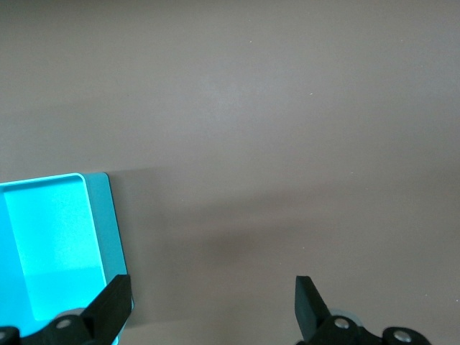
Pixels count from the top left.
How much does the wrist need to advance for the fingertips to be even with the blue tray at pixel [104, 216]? 0.355 meters.
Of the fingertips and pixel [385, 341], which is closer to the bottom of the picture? Pixel [385, 341].
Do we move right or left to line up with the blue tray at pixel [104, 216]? Left.
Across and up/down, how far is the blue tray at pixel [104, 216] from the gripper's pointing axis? Left: 0.231 meters / down: 0.046 meters.
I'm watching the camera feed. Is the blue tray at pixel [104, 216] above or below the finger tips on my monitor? Above.
